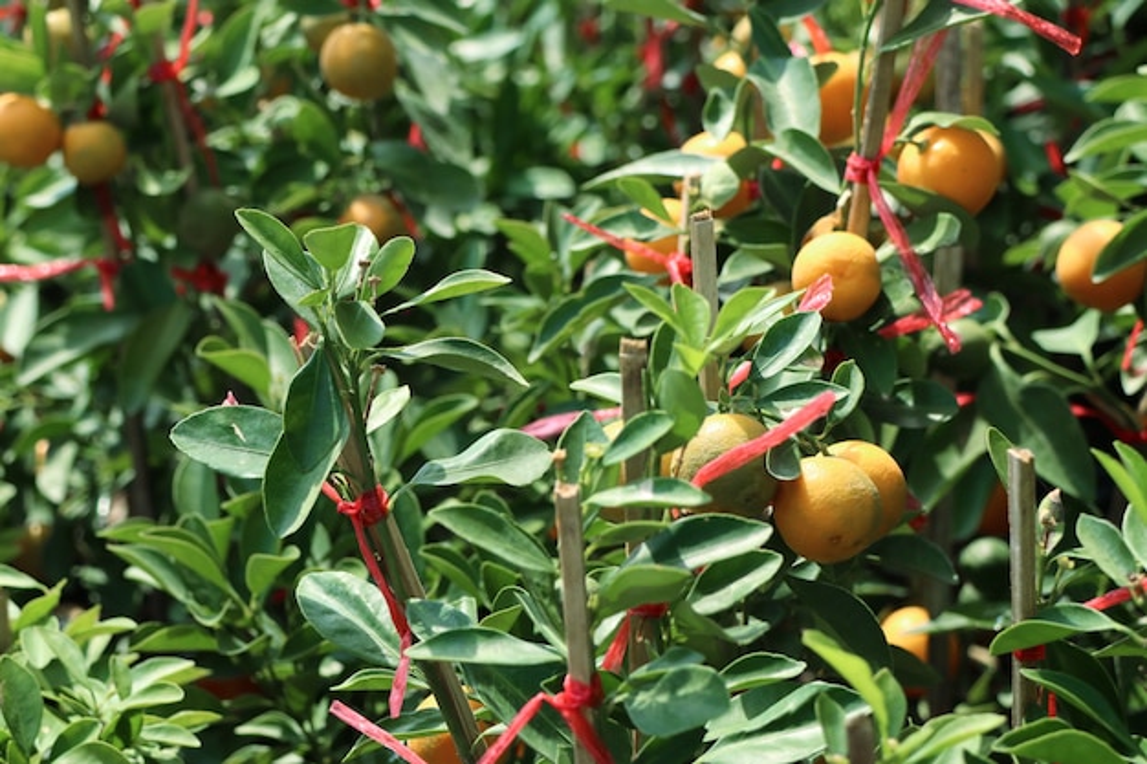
In the comparison between pixel [695, 167] and the red plastic strap at [398, 614], the closer to the camera is the red plastic strap at [398, 614].
The distance between the camera and the yellow-orange citrus fruit at [827, 510] comes out to 98 centimetres.
The bamboo stake at [1023, 563] has a depth from the camera of 100 centimetres.
In the comparison between pixel [944, 468] and pixel [354, 611], the closer to the camera is pixel [354, 611].
Measured from the camera, the green leaf at [482, 649] is 91 centimetres away.
The estimated depth of pixel [766, 469] from the camera is 99 centimetres.
